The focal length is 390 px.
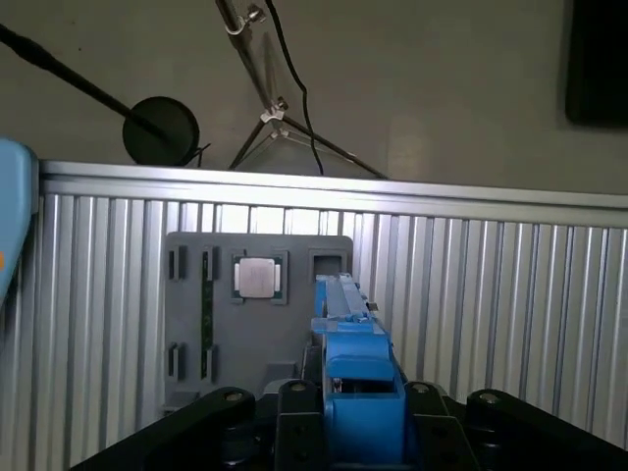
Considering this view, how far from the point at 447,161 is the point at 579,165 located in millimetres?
430

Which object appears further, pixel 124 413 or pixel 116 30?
pixel 116 30

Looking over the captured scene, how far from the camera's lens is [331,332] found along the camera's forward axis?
11.6 cm

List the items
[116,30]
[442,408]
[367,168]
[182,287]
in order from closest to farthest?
1. [442,408]
2. [182,287]
3. [367,168]
4. [116,30]

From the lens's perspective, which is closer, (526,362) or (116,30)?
(526,362)

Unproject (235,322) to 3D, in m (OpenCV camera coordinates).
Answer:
(-0.089, 0.093, 0.423)

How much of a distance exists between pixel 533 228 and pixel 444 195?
109 millimetres

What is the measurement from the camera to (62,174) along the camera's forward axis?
0.43 m

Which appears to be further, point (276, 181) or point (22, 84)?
point (22, 84)

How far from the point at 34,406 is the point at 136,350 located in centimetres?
13.5

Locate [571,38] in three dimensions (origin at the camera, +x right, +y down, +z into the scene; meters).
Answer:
(0.828, -0.645, 1.233)

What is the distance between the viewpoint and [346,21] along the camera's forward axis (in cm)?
122.1

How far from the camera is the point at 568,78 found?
4.040 ft

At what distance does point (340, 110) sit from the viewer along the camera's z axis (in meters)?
1.23

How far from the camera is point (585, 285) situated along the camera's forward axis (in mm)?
435

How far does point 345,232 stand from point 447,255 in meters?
0.12

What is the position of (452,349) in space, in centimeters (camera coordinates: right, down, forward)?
(15.6, 12.7, 43.5)

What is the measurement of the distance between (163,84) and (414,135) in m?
0.83

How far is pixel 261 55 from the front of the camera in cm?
122.4

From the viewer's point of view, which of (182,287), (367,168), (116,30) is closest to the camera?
(182,287)

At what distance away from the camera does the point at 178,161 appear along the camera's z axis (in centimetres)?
120.4

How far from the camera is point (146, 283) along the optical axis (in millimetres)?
436

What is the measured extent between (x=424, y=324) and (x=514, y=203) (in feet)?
0.56
